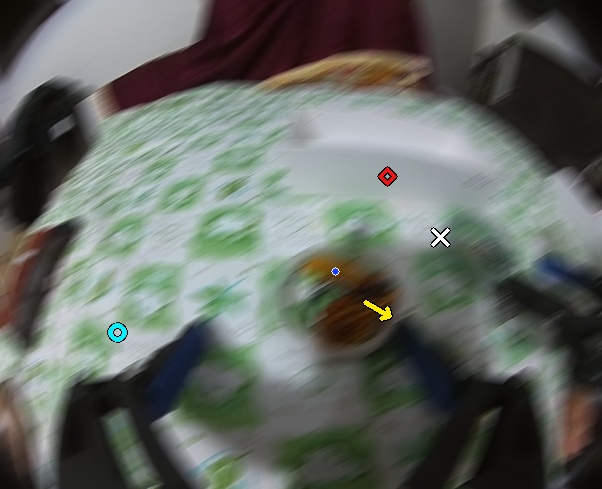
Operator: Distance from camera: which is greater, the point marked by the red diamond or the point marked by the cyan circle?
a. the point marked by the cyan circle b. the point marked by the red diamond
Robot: b
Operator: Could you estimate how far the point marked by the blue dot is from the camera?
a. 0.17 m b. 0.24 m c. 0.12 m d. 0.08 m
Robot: c
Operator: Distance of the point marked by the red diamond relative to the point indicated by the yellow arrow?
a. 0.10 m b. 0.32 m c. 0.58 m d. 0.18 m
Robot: a
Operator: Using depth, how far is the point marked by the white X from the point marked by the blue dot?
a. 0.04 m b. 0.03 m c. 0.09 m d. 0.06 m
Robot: c
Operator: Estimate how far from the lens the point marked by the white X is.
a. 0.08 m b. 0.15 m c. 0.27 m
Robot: b
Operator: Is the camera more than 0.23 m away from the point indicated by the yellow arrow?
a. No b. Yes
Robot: a
